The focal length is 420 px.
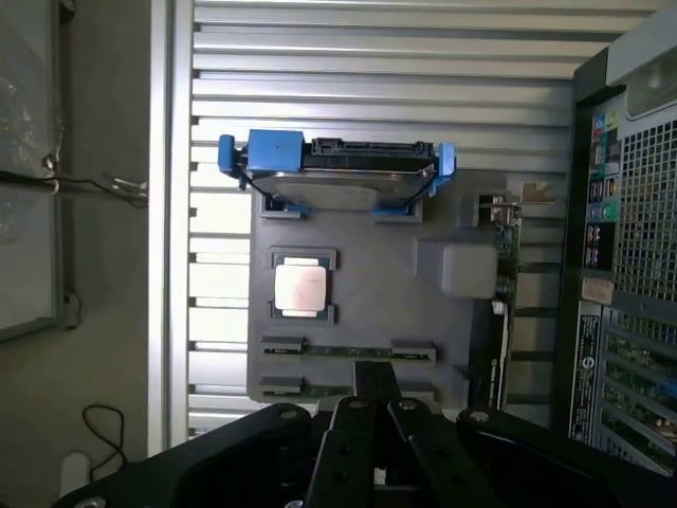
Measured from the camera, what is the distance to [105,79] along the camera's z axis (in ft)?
3.96

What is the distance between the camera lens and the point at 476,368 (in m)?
0.31

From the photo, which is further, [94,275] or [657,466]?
[94,275]

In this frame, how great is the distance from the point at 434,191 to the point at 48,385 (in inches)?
58.07

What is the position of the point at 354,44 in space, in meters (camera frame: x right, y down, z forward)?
(0.015, -0.187, 0.361)

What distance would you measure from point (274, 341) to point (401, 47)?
0.28 meters

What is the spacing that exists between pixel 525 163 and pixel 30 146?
123.7 cm

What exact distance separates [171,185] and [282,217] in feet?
0.39

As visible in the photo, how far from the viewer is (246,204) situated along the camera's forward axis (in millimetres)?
368

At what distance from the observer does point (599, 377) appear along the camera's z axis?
0.34 metres

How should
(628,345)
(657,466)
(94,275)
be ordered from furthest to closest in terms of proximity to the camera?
(94,275) → (628,345) → (657,466)

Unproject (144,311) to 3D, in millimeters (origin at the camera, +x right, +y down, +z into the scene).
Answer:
(-577, 157, 1238)

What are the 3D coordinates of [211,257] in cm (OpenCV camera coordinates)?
(-11.4, -0.1, 37.5)

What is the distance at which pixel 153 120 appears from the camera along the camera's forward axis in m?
0.37

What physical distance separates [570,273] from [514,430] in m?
0.29

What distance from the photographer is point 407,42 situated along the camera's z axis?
360mm

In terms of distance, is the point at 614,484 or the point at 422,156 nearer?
the point at 614,484

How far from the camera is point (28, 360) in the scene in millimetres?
1271

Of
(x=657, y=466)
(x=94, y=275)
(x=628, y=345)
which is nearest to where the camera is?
(x=657, y=466)

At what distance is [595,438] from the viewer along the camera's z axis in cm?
34.5

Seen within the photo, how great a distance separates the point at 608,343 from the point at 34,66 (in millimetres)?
1406

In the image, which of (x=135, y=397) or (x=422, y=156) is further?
(x=135, y=397)

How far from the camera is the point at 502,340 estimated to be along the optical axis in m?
0.28
